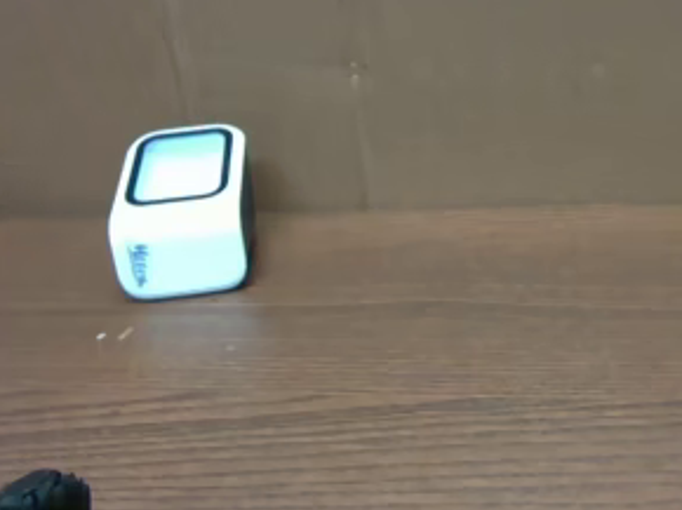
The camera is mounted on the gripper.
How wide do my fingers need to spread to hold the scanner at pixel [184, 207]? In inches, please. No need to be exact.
4 inches
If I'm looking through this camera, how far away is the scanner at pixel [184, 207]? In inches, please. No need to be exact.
20 inches
